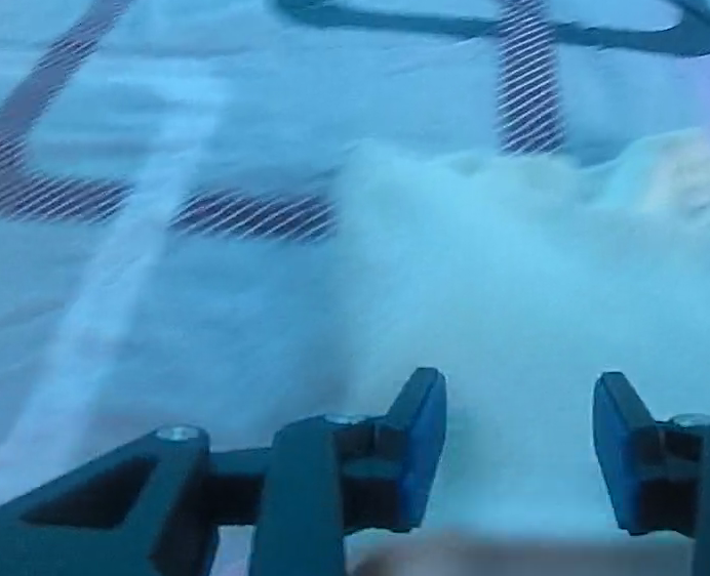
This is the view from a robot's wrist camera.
Does the surface at (200, 127) or the surface at (223, 296) sit farther from the camera? the surface at (200, 127)
Is it the surface at (622, 244) or the surface at (181, 84) that's closer to the camera? the surface at (622, 244)
Work out how far the surface at (448, 300) is from the camera's viewpoint. approximately 230 mm
How much distance separates the camera from the surface at (570, 151)? approximately 299 mm
What distance separates the surface at (211, 57) from the camera? approximately 354 mm
What is the distance between the surface at (570, 151) and the surface at (211, 57), measured point to point? approximately 177 mm
How far apart, point to point, are the surface at (622, 244) and the surface at (200, 127)? approximately 177 mm
